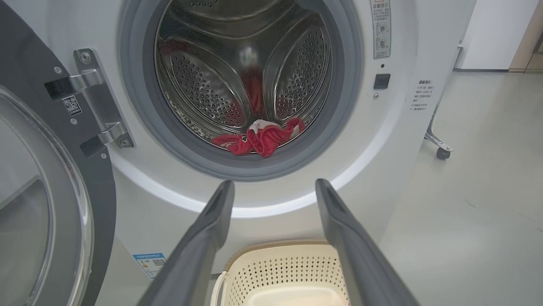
From the surface at <284, 207> to the surface at <304, 188> it is 2.2 inches.
From the viewpoint of this photo, the surface at <304, 188> is 15.8 inches away.
The surface at <360, 203> is at a depth of 16.4 inches.
When the surface at <380, 37> and the surface at <284, 207> are compared by camera distance, the farther is the surface at <284, 207>.
The camera's distance to the surface at <272, 290> comes out to 19.5 inches.
